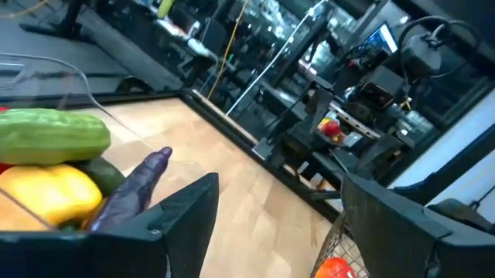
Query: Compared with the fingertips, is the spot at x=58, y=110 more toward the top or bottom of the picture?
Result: top
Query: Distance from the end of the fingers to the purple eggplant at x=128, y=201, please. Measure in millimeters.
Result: 180 mm
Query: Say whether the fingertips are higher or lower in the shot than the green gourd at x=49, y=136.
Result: lower
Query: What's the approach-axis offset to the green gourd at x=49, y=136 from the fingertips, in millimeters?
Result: 100 mm
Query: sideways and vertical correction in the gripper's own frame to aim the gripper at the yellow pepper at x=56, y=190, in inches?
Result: left by 6.9 in / down by 2.2 in
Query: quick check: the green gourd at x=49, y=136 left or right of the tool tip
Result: left
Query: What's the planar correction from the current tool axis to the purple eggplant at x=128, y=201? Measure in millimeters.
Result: left by 125 mm / down by 78 mm
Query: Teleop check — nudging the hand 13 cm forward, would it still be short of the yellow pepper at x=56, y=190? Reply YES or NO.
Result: NO
